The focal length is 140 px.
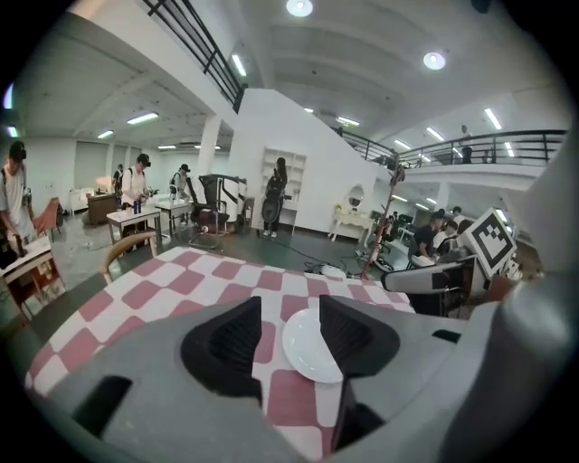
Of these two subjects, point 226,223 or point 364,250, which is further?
point 364,250

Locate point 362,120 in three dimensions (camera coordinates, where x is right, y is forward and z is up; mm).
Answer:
(3762, 5413, 5680)

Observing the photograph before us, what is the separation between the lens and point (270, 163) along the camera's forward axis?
3.114 m

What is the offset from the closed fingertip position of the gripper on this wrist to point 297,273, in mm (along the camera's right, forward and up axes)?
(18, 319, -85)

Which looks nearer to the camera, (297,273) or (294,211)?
(297,273)

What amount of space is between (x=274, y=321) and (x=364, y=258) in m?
2.831

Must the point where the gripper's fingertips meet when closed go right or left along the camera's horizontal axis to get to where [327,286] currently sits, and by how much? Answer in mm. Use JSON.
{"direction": "right", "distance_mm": 107}

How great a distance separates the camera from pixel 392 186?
1.323 metres

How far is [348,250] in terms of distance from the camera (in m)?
2.936

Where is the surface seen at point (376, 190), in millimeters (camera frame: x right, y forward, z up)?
(3738, 5142, 1730)

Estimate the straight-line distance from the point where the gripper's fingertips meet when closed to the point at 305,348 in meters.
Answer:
0.173

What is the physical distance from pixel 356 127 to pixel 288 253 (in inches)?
313.73

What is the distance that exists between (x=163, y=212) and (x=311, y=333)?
106.20 inches

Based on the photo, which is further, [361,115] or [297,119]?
[361,115]

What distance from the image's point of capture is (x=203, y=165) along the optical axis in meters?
2.376

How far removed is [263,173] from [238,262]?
10.474 ft

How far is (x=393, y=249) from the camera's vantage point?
3.873 metres

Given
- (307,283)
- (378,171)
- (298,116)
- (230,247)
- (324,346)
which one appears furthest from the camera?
(378,171)

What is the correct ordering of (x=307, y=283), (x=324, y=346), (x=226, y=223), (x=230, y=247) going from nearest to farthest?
(x=324, y=346) → (x=307, y=283) → (x=230, y=247) → (x=226, y=223)

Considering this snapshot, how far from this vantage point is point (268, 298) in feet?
0.985

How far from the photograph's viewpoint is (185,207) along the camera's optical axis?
7.151 feet

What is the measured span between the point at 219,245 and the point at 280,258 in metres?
0.966

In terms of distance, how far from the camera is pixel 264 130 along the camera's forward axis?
2.962 metres

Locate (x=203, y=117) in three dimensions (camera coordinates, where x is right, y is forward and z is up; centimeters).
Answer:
(-212.3, 245.5, 281.3)

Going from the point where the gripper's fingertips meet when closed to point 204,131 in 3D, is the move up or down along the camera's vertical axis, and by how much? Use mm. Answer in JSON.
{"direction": "up", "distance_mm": 2113}

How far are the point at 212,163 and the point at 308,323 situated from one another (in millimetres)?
3300

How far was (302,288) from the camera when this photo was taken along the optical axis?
35.9cm
